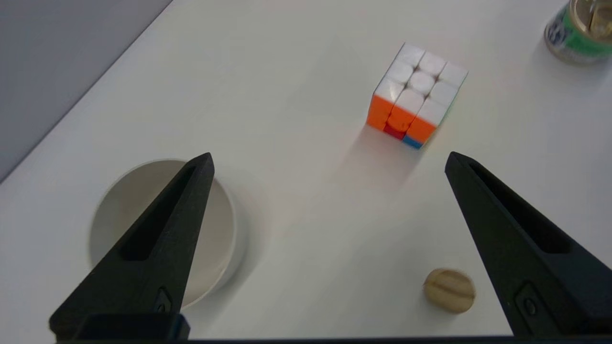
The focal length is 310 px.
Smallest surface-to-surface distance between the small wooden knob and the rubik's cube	10.1 cm
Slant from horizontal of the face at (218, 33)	0°
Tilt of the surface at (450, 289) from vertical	73°
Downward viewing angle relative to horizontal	74°
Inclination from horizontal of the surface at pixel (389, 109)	88°
